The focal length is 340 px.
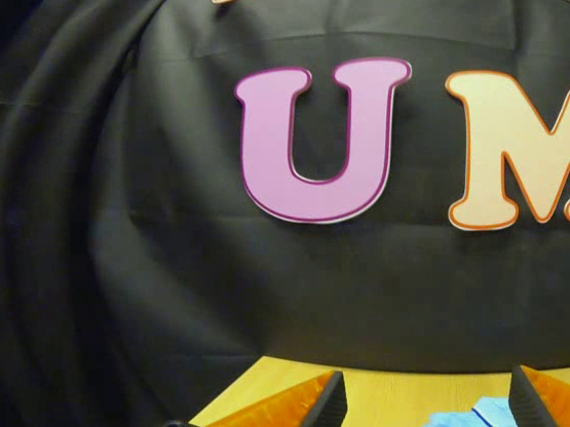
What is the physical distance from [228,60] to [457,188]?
21.92 inches

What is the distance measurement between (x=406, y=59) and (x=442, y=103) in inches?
4.75

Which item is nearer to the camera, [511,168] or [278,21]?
[511,168]

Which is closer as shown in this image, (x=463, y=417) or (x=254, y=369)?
(x=463, y=417)

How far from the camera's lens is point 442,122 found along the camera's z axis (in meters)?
0.451

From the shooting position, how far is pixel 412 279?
47.4 cm

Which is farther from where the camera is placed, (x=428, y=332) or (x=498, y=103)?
(x=428, y=332)

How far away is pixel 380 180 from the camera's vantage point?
47.8 cm

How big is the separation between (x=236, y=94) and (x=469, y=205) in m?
0.480

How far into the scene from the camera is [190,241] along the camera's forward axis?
635 millimetres

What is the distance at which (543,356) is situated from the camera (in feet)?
1.254

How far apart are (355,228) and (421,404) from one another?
33.6cm

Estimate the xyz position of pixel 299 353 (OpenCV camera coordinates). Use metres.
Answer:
(0.007, 0.297, 0.581)

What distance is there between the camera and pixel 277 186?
0.550 m

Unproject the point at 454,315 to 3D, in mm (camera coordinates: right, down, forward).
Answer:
(262, 191, 452)

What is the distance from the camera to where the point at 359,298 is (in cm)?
51.3

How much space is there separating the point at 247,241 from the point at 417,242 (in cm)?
29.3

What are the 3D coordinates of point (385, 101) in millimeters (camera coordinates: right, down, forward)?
(142, -202, 471)

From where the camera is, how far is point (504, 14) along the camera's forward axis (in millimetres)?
432

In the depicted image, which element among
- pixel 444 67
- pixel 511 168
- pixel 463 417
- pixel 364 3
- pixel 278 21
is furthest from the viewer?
pixel 278 21

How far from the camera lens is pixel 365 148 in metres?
0.487

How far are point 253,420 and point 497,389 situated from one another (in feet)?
1.666

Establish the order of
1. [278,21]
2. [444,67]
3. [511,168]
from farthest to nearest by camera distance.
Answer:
[278,21] > [444,67] > [511,168]
